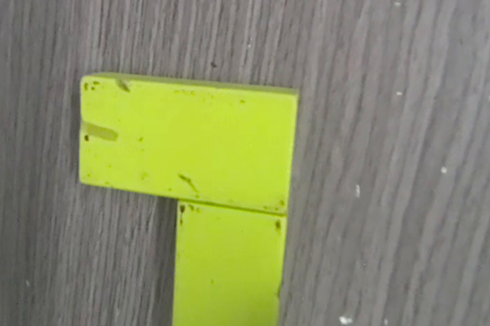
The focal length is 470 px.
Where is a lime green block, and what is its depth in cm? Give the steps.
Location: (183, 139)
Opposite edges: (82, 131), (292, 152)
Size in pixels = sqrt((292 - 82)**2 + (152 - 131)**2) = 211 px
True size ~ 5.9 cm
Depth = focal length * true size / size in pixels = 470 * 5.9 / 211 = 13.1 cm
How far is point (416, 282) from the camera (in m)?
0.129
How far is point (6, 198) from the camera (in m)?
0.164
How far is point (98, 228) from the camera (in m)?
0.156
